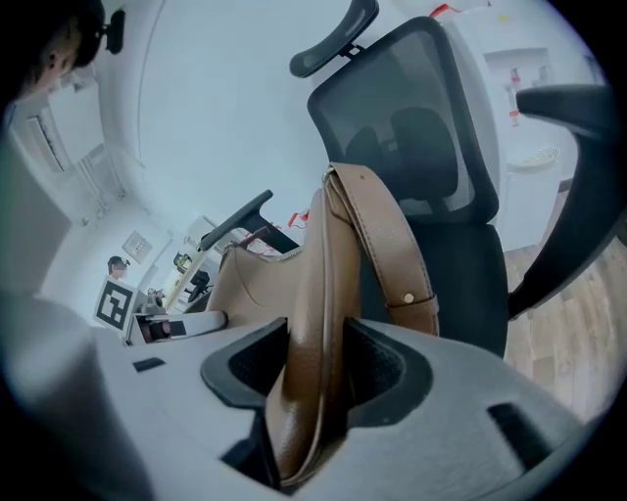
Work out how far pixel (278,159) is from the camera's viewpoint.
Options: 27.7 in | 14.3 in | 53.7 in
27.7 in
Find the distance between pixel (205,187) and the camera.
Options: 64.3 in | 100.0 in | 41.3 in | 26.6 in
41.3 in
Work out how far pixel (292,219) is from the camera's viewpoint.
Options: 29.1 in | 44.3 in
29.1 in
Which is the more faraway one, pixel (198,294) or pixel (286,242)?
Options: pixel (198,294) | pixel (286,242)
pixel (198,294)
pixel (374,120) further than 30 in from cam
Options: Yes | No
No
In this photo, does pixel (275,163) lie less than 20 in from the point the shot was taken from?
Options: No | Yes
No
Determine the distance from pixel (275,163) to pixel (292,219).
Options: 8.0 in | 12.9 in
12.9 in
what is distance between pixel (374,120) and pixel (286,242)
Options: 52.2 in | 30.3 in | 17.6 in
17.6 in
